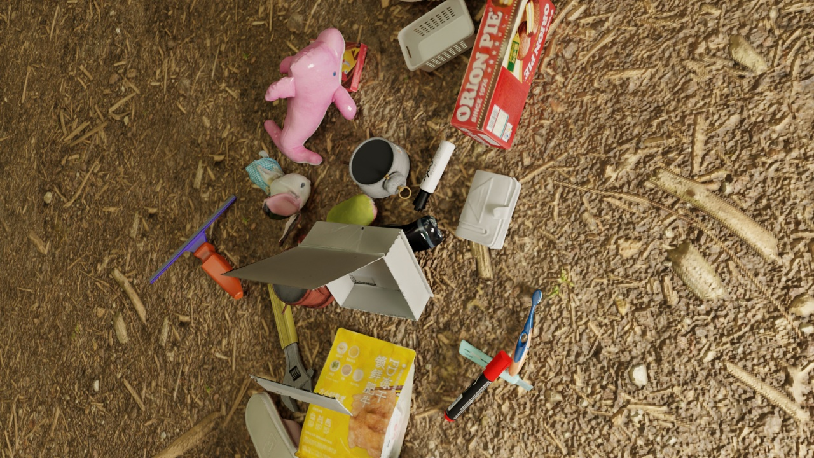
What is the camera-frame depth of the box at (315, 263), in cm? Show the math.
Opposite edges: (215, 278), (425, 274)
Physical span parallel to the image plane ~ 30.4 cm
Span in pixels = sqrt((425 - 215)**2 + (278 - 274)**2) = 210 px
Focal length ~ 580 px
Distance from the camera = focal length * physical span / span in pixels = 580 * 30.4 / 210 = 84.0 cm
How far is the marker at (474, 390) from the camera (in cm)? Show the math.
Opposite edges: (508, 355), (445, 419)
Physical span parallel to the image plane ~ 13.6 cm
Span in pixels = sqrt((508 - 445)**2 + (419 - 355)**2) = 90 px
Distance from the camera = focal length * physical span / span in pixels = 580 * 13.6 / 90 = 87.6 cm
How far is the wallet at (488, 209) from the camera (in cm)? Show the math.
Opposite edges: (500, 174), (478, 243)
Physical span parallel to the image plane ~ 11.4 cm
Span in pixels = sqrt((500 - 478)**2 + (243 - 174)**2) = 72 px
Distance from the camera = focal length * physical span / span in pixels = 580 * 11.4 / 72 = 91.8 cm
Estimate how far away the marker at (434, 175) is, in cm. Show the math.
Opposite edges: (450, 141), (416, 210)
Physical span parallel to the image plane ~ 12.8 cm
Span in pixels = sqrt((450 - 416)**2 + (210 - 141)**2) = 77 px
Distance from the camera = focal length * physical span / span in pixels = 580 * 12.8 / 77 = 96.4 cm
